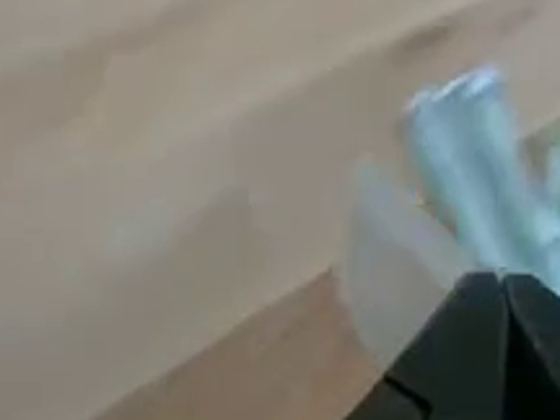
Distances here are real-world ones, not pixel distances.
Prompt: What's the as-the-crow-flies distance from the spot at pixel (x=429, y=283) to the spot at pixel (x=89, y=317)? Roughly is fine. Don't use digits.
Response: Nine centimetres

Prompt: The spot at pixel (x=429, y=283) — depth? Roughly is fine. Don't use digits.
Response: Twenty-three centimetres

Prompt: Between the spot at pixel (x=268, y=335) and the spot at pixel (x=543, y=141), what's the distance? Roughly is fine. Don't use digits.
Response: Eleven centimetres

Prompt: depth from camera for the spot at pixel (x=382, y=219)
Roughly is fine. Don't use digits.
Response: Twenty-two centimetres

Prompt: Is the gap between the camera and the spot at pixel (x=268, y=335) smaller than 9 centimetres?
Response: No

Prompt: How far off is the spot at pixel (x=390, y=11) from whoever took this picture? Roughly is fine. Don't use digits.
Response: Twenty-three centimetres

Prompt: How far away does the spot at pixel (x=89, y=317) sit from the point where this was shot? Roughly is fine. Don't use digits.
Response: Nineteen centimetres

